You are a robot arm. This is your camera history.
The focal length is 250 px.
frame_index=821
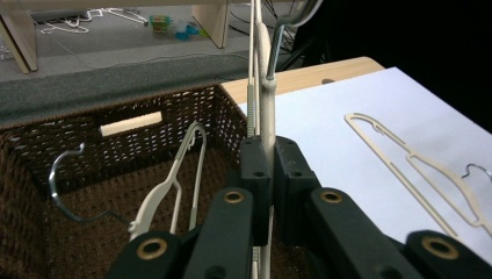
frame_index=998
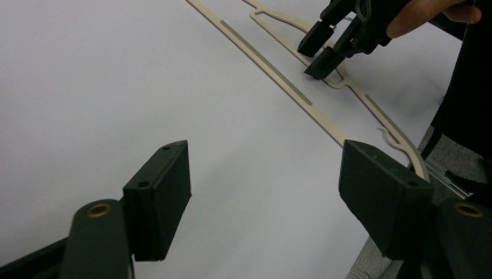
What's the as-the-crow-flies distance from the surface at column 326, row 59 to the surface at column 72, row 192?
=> 25.4 centimeters.
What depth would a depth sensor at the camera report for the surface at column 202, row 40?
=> 28.2 centimeters.
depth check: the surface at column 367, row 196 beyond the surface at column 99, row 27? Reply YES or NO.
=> NO.
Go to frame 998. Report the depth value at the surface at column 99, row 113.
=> 20.2 centimeters.
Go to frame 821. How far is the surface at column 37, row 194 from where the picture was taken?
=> 30.3 centimeters.
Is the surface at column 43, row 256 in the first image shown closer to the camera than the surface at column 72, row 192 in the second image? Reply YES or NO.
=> NO.
